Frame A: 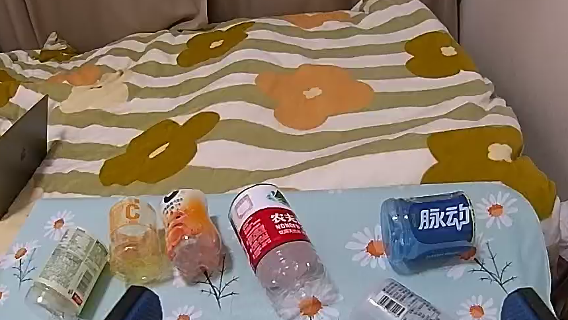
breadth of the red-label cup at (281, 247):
2.4 inches
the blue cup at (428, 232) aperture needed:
3.6 inches
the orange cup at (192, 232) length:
4.0 inches
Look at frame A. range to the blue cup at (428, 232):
14.8 inches
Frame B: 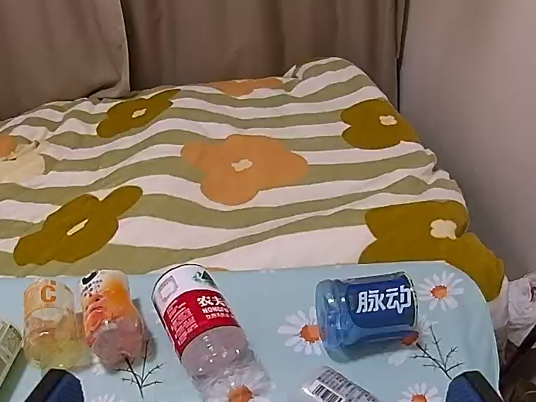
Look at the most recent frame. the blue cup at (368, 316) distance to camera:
14.7 inches
